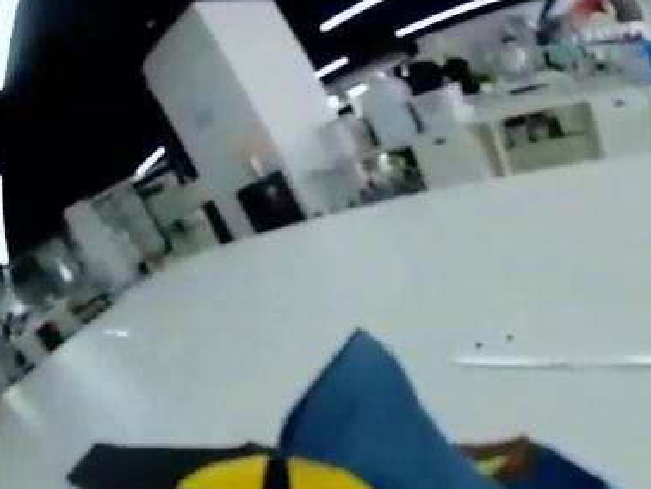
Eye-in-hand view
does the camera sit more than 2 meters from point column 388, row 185 yes
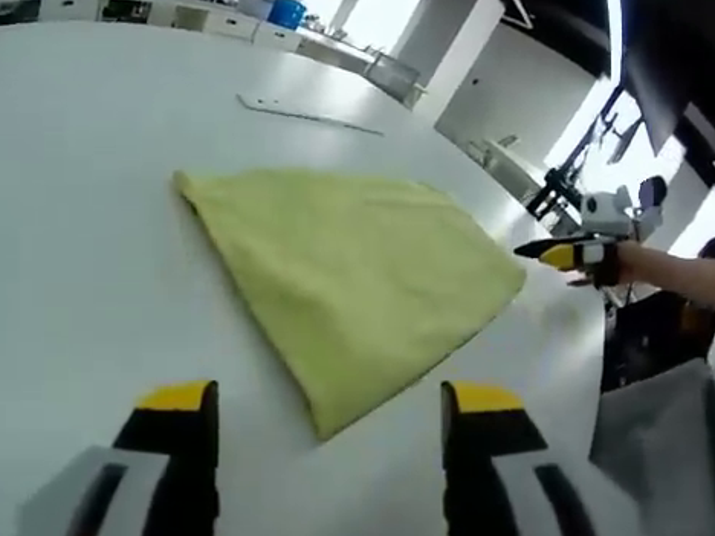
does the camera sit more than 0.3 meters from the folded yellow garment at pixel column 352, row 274 no
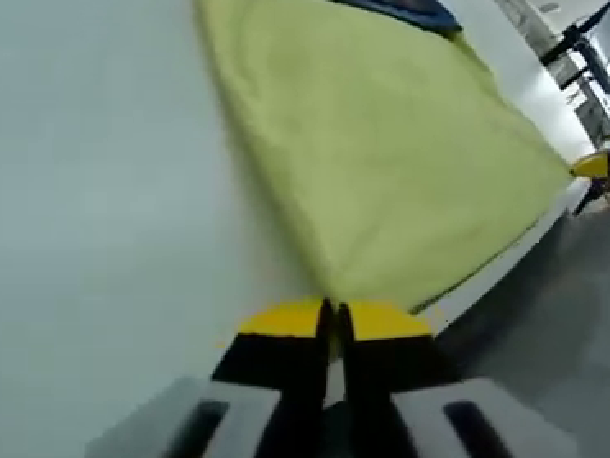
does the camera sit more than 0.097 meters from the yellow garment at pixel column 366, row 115 yes
